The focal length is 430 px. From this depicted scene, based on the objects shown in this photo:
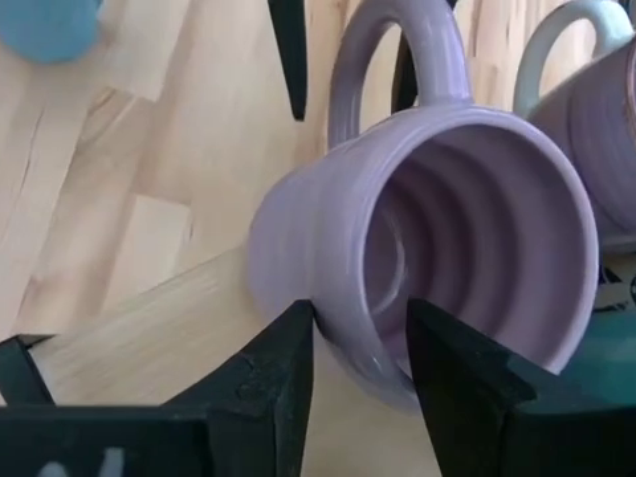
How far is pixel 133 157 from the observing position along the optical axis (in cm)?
33.4

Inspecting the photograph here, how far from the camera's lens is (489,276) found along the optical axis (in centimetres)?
13.8

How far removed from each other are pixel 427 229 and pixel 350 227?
0.071m

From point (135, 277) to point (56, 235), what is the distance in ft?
0.204

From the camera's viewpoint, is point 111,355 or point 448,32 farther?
point 111,355

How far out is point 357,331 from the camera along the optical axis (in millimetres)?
96

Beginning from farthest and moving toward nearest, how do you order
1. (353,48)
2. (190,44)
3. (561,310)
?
1. (190,44)
2. (353,48)
3. (561,310)

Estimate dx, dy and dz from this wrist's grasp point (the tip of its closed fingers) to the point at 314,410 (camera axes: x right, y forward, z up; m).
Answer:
(-0.014, 0.084, -0.058)

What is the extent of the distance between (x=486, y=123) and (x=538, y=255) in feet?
0.153

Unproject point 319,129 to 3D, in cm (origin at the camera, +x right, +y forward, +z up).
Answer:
(0.2, 38.5, 9.8)

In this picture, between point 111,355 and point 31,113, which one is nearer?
point 111,355

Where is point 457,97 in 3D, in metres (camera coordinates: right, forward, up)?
(0.035, 0.106, 0.035)

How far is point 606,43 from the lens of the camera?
0.176 meters

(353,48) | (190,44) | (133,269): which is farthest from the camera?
(190,44)

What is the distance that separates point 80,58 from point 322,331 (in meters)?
0.337

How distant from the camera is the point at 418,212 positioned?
0.155 m

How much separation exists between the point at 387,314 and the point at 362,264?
7.0 centimetres

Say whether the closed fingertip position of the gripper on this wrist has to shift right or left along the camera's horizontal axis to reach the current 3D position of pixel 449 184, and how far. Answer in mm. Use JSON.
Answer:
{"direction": "right", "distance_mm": 31}

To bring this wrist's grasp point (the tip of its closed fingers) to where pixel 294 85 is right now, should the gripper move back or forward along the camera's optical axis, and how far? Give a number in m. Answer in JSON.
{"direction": "forward", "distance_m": 0.048}

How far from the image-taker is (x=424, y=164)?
0.451 ft

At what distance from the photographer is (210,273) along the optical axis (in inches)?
7.55

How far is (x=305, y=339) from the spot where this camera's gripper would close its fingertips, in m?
0.030

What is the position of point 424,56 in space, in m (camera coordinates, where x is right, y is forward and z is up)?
(0.027, 0.110, 0.047)

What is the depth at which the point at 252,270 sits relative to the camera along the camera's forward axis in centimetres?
17.9

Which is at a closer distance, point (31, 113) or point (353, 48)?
point (353, 48)

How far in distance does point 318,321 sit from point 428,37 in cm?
7.8

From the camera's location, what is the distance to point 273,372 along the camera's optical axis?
6.6 cm
